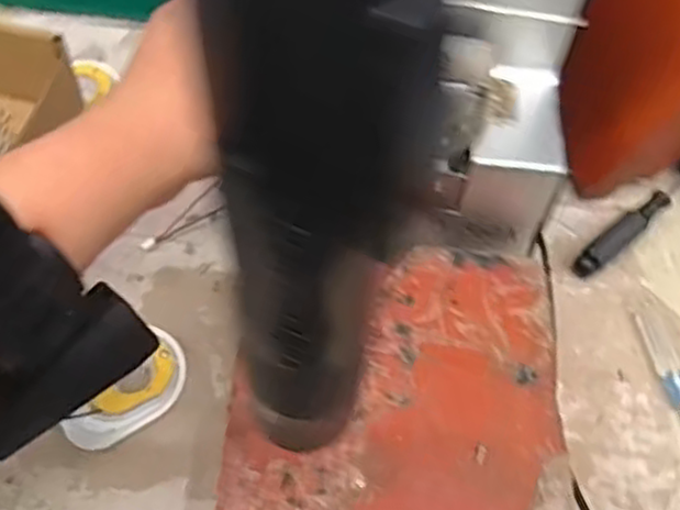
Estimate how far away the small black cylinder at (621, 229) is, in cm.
38.8
